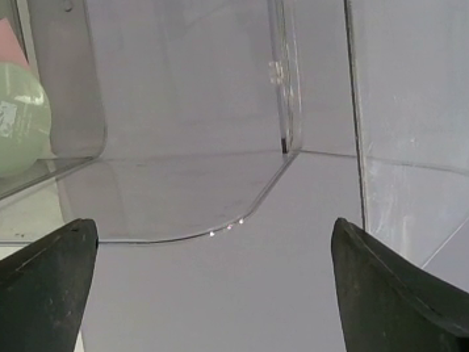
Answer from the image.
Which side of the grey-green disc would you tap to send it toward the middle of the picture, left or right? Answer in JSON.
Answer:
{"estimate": "left"}
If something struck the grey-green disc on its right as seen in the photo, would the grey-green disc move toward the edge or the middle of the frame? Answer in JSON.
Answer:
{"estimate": "the edge"}
